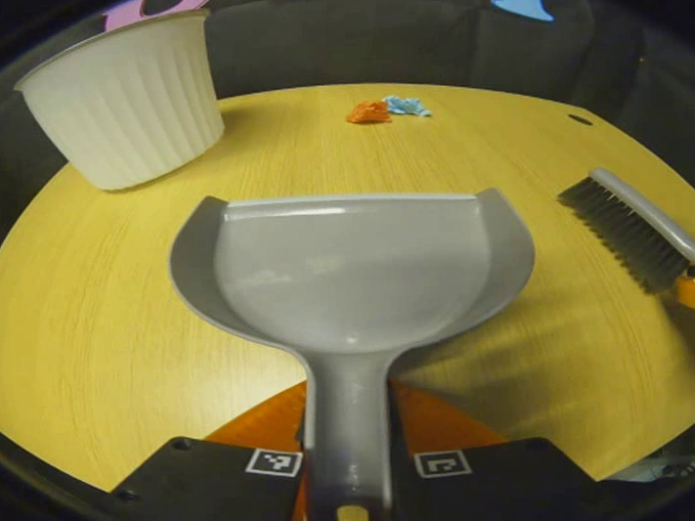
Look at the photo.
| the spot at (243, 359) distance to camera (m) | 0.152 |
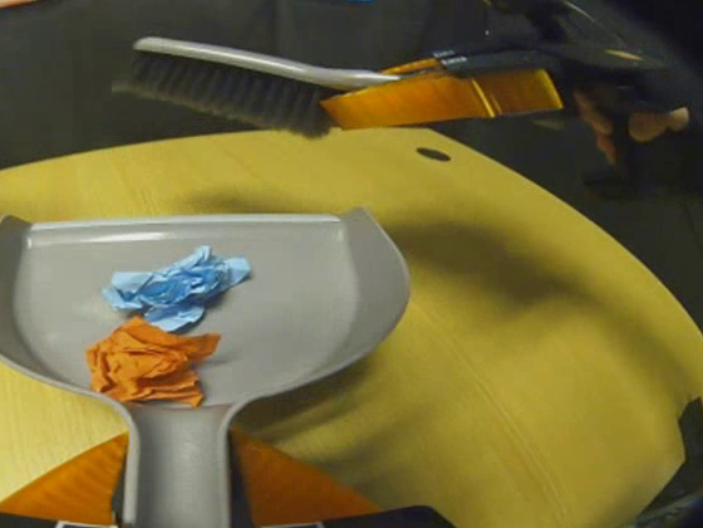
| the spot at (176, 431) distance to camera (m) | 0.111 |
